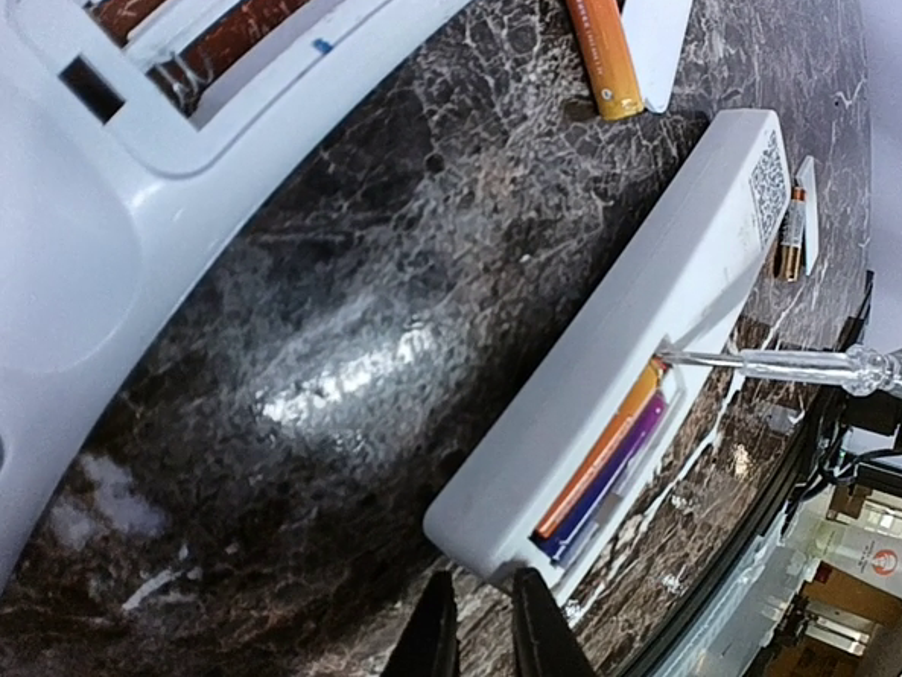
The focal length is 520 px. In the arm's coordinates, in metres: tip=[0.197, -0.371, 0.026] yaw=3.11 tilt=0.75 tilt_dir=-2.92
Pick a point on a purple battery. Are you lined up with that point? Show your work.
Purple battery: pixel (555, 546)
Going straight down, the gripper lands at: (441, 557)
Gap right in the image ≈ 0.014 m
Gap up in the image ≈ 0.006 m
Image right, in the arm's axes = (cos(yaw), sin(yaw)) = (cos(3.11), sin(3.11)) = (-1.000, 0.032)
Image up, in the arm's axes = (-sin(yaw), cos(yaw)) = (-0.032, -1.000)
Move = gap right × image right + gap up × image up = 0.014 × (-1.000, 0.032) + 0.006 × (-0.032, -1.000) = (-0.014, -0.006) m
New position = tip + move = (0.197, -0.371) + (-0.014, -0.006) = (0.183, -0.377) m
Length of the move = √((-0.014)² + (-0.006)²) = 0.015 m
Lined up (within 0.02 m)? 0.015 < 0.02, so yes
